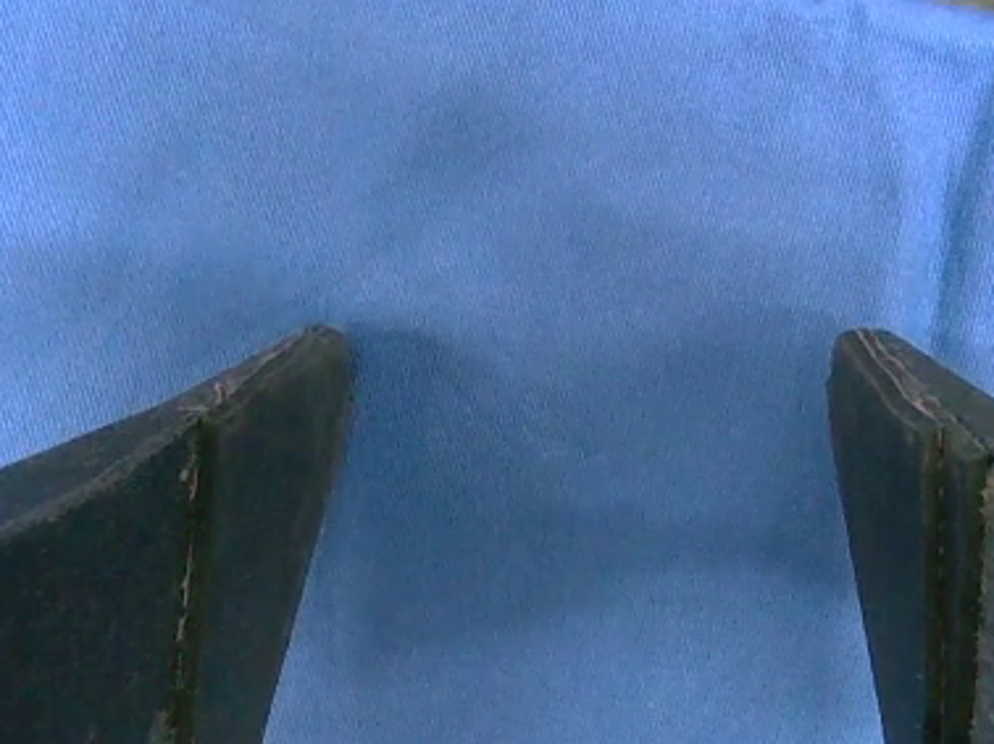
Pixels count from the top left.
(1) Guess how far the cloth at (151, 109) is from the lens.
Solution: Around 0.15m.
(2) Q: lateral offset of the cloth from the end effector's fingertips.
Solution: For the cloth: 0.06m to the left.
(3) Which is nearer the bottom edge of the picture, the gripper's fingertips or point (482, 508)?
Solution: Point (482, 508) is nearer the bottom of the picture than the gripper's fingertips.
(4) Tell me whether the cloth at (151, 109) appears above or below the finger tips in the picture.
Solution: The cloth at (151, 109) appears above the finger tips in the picture.
